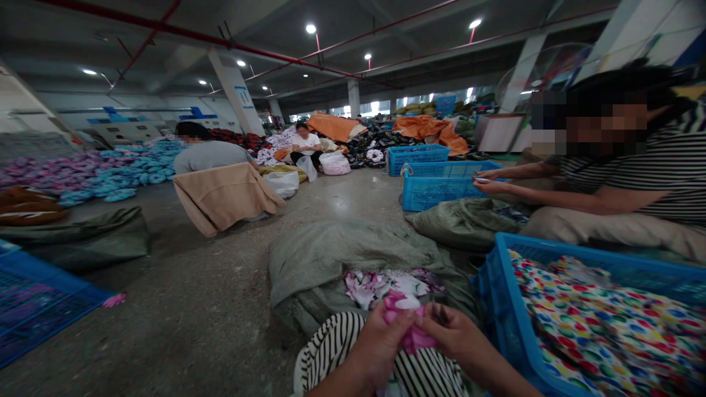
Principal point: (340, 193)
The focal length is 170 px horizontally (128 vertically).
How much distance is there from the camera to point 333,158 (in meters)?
2.511

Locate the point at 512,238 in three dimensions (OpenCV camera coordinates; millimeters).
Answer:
(609, 212, 599)

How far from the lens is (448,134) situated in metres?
3.051

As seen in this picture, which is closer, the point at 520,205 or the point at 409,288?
the point at 409,288

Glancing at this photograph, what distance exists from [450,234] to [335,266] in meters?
0.662

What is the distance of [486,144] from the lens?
2.557m

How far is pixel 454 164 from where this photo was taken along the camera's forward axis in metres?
1.558

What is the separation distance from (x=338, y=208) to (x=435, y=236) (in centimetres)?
86.0

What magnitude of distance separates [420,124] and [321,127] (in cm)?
195.5

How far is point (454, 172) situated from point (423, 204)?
57.0 cm

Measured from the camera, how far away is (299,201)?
1.798 meters

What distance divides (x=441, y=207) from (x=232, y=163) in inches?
56.36

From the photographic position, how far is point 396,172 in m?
2.374

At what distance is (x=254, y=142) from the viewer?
4.062 m

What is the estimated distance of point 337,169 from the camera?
242.7 cm

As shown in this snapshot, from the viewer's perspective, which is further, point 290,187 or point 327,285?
point 290,187

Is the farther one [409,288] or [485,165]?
[485,165]

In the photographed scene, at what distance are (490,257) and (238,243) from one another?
146.0 cm

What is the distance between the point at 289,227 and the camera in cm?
137.5

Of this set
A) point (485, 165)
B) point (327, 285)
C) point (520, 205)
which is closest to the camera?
point (327, 285)

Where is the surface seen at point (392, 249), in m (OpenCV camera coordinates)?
(0.236, 0.337, 0.768)

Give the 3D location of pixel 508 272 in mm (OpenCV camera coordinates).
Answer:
(473, 296, 475)

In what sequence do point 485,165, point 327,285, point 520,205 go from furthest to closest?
point 485,165, point 520,205, point 327,285
